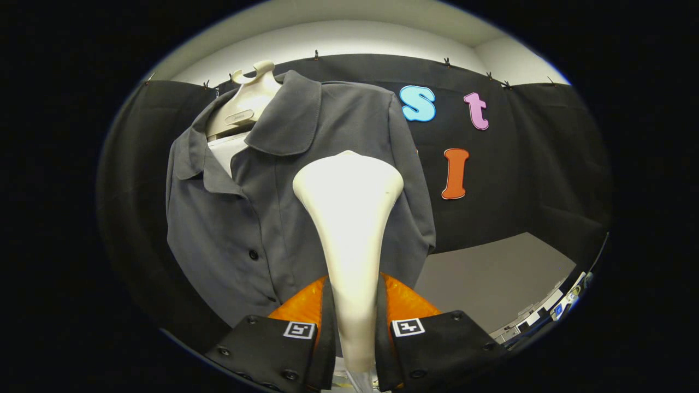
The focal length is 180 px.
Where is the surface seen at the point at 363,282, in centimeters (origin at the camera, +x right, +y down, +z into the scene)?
(0.6, 6.7, 11.1)

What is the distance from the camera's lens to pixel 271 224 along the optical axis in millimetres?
185

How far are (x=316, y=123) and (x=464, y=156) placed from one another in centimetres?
100.2

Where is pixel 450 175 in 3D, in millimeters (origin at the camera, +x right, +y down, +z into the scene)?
(557, -159, 909)

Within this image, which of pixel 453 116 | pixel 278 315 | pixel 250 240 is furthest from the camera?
pixel 453 116

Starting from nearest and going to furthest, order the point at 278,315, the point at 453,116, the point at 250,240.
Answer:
the point at 278,315 → the point at 250,240 → the point at 453,116

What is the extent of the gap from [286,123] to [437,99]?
993mm

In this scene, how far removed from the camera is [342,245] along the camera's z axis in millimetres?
120

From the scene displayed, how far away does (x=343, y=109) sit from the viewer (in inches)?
7.22

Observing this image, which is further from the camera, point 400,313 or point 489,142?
point 489,142

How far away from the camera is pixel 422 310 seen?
0.243ft

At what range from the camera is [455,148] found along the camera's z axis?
858mm

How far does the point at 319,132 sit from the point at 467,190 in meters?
1.052

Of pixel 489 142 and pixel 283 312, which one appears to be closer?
pixel 283 312

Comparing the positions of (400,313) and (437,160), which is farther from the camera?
(437,160)

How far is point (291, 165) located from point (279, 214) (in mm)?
64

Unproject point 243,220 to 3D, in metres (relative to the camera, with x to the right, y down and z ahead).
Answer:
(-0.137, 0.030, 0.185)

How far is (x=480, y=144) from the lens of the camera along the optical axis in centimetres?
83.9

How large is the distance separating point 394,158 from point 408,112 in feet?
2.677

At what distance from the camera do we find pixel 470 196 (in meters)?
0.940

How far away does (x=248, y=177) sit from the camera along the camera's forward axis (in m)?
0.180

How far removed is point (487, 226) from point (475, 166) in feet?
1.663

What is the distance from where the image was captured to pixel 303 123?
180 mm
